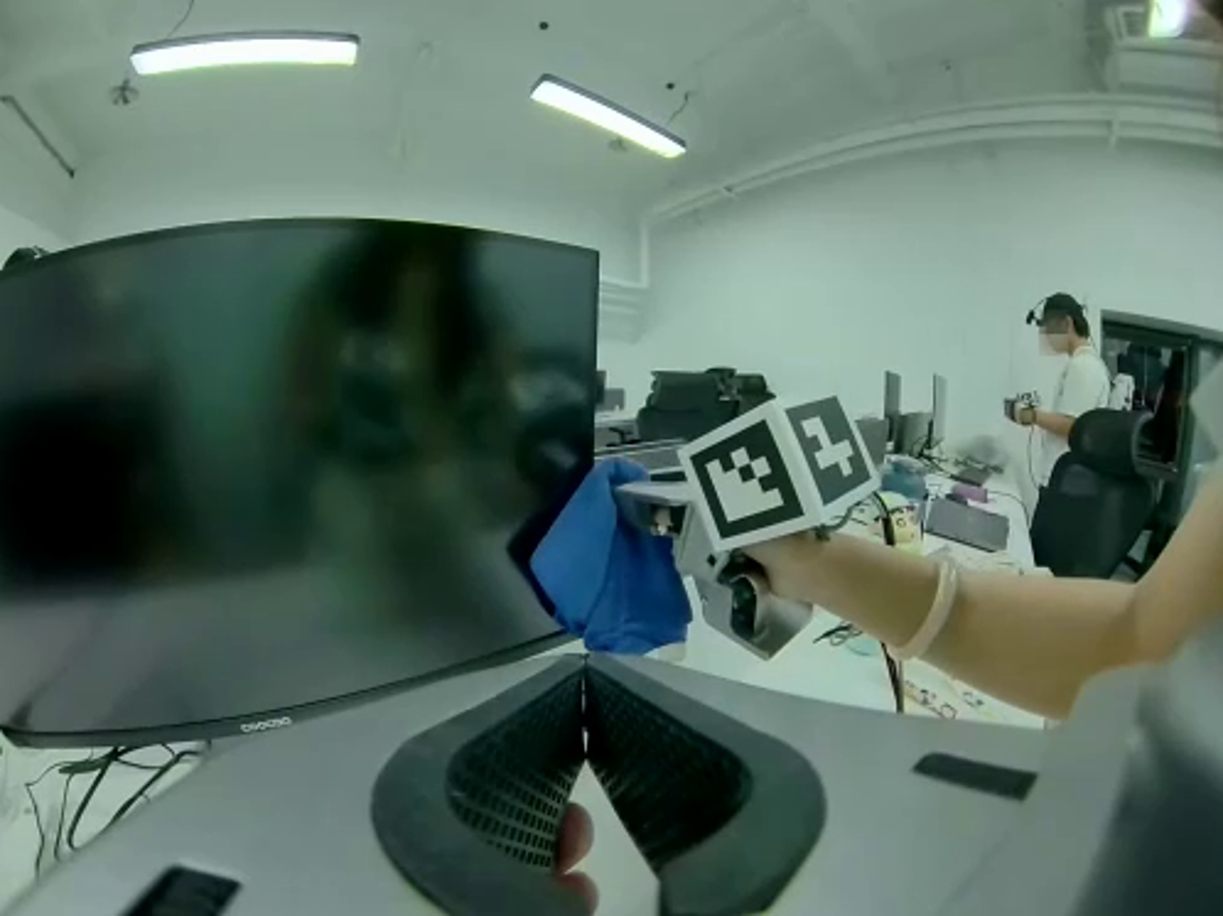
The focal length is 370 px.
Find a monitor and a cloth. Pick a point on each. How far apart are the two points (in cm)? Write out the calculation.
Monitor: pixel (241, 467), depth ≈ 17.8 cm
Cloth: pixel (607, 556), depth ≈ 29.7 cm
Offset in the image plane ≈ 23.7 cm
Depth offset = 29.7 - 17.8 = 11.9 cm
Distance = √(offset in the image plane² + depth offset²) = √(23.7² + 11.9²) = 26.5 cm
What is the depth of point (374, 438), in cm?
22.0
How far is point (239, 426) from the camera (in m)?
0.173
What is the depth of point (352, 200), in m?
2.127
